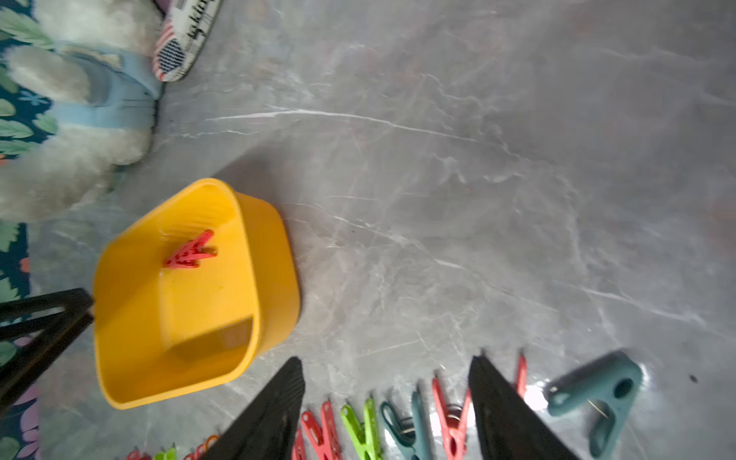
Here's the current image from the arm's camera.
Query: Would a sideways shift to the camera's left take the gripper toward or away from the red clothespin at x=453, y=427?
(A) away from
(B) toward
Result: A
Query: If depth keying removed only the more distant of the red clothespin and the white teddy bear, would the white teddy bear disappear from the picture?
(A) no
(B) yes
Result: B
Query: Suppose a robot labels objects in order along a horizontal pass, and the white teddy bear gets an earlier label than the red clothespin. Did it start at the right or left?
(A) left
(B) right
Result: A
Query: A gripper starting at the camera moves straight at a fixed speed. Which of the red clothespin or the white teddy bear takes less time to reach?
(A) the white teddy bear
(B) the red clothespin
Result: B
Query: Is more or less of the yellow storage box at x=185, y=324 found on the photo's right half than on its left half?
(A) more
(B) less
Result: B
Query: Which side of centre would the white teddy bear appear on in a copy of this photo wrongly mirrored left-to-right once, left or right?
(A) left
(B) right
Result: B
